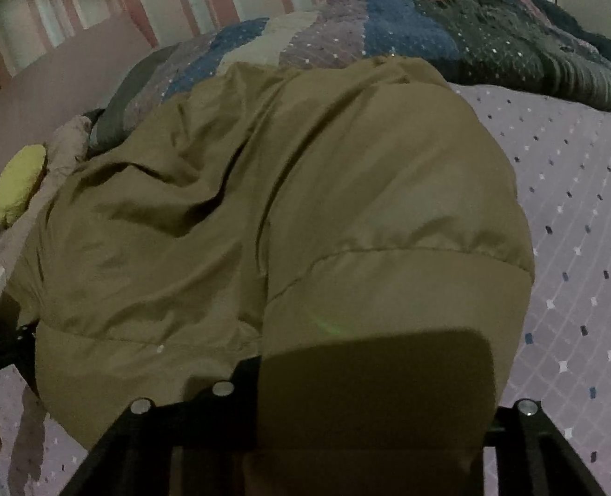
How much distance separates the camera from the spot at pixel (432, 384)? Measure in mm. about 56 mm
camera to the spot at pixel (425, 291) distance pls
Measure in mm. about 68 mm
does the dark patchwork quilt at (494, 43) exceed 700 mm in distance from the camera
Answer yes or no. no
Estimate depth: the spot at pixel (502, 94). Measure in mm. about 333 mm
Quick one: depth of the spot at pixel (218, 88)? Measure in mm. about 187 mm
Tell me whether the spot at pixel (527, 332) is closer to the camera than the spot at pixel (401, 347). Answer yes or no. no
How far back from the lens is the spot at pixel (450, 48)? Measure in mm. about 345 mm
